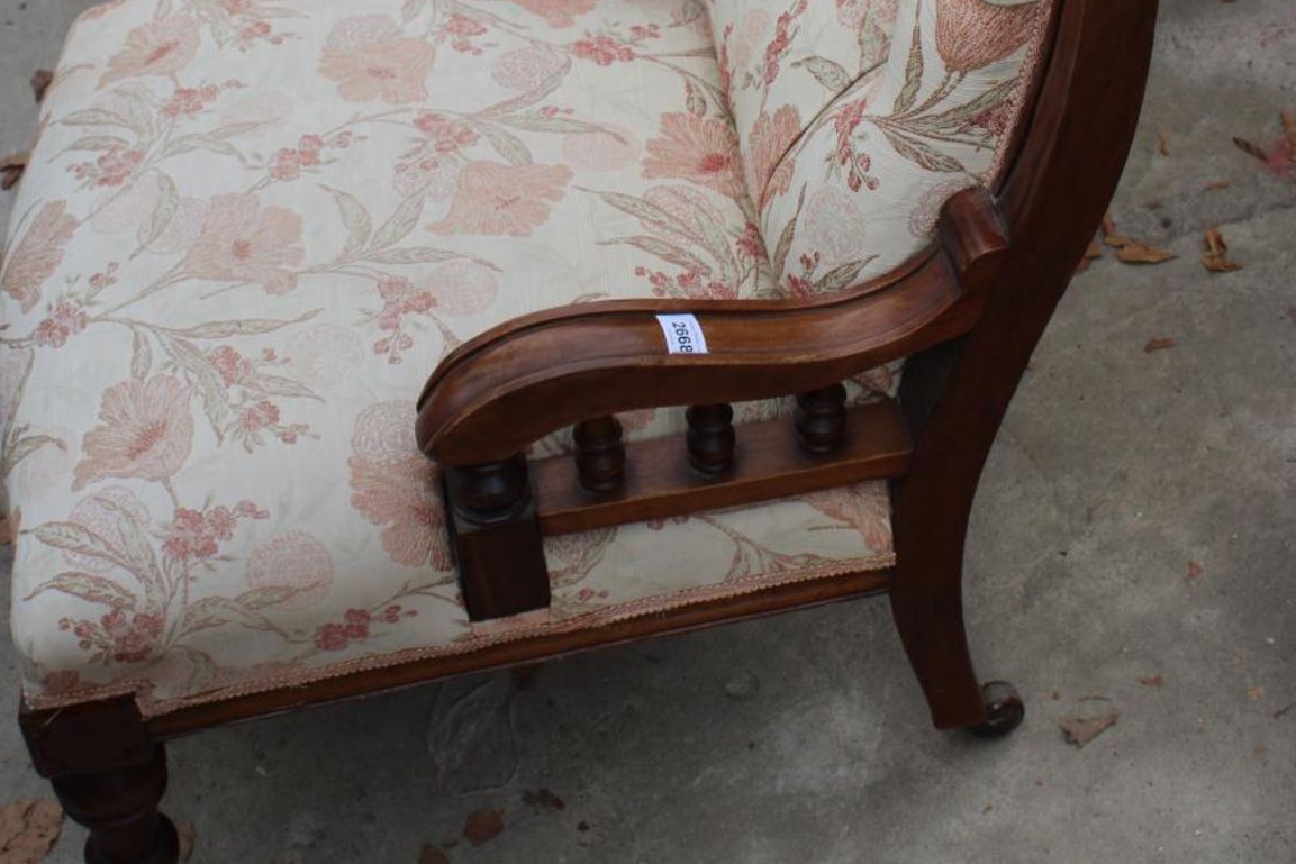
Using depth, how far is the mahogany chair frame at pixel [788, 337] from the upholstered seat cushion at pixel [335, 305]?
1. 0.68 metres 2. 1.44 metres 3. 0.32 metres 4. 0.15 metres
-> 3. 0.32 metres
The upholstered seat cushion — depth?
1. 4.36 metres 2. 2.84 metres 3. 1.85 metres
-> 3. 1.85 metres
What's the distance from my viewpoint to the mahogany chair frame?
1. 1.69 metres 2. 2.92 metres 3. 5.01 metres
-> 1. 1.69 metres
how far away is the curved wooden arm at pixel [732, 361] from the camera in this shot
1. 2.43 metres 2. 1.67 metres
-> 2. 1.67 metres
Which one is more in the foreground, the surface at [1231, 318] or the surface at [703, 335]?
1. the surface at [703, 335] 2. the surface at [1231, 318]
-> 1. the surface at [703, 335]
